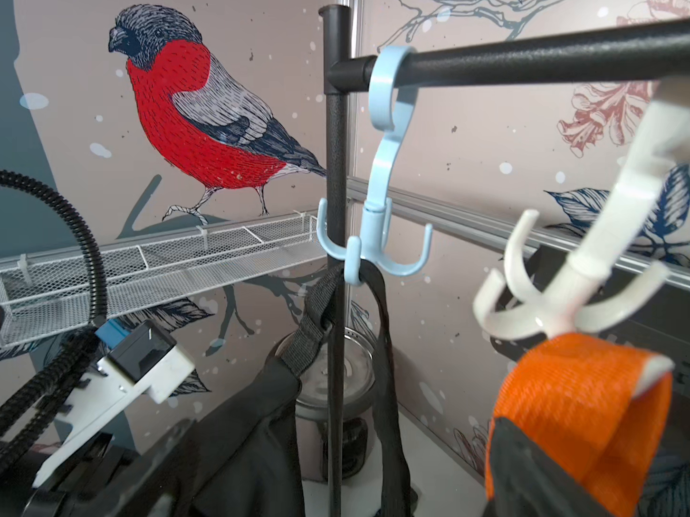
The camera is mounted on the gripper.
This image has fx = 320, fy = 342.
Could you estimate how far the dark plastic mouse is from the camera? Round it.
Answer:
not in view
